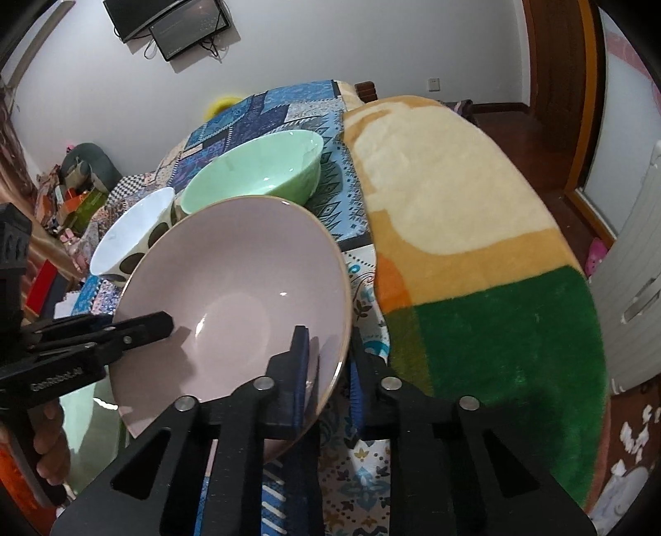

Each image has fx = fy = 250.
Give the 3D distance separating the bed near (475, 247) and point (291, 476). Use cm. 15.9
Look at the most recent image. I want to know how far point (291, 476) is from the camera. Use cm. 9.6
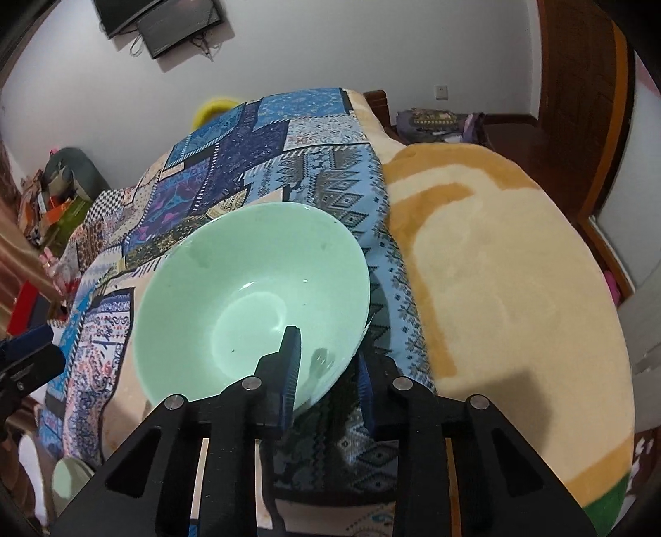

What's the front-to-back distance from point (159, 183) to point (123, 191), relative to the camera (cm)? 16.4
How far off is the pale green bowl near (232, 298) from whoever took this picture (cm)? 17.8
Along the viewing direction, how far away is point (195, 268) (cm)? 16.7
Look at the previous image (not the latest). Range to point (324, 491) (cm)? 8.8
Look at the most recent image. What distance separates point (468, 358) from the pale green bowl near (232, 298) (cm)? 15.7
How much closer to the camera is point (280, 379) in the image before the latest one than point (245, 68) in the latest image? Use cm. 82.4
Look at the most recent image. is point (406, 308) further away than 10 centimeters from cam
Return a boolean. true
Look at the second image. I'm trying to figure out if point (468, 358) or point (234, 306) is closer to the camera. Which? point (468, 358)
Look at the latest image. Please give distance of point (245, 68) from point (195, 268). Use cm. 128.6
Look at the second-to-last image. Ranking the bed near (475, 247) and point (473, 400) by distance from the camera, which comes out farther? bed near (475, 247)
